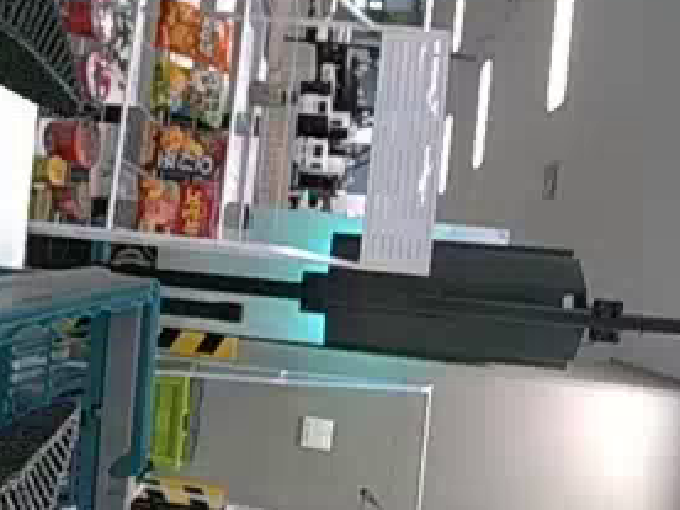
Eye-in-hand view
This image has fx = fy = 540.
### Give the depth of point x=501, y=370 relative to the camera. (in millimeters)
2225 millimeters

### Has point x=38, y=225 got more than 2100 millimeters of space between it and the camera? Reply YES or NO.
NO

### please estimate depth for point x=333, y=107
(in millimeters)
8520 millimeters

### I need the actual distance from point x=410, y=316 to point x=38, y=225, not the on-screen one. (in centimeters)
99.7 centimeters

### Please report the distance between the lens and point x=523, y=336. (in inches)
59.8 inches

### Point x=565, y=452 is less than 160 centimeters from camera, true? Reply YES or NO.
NO

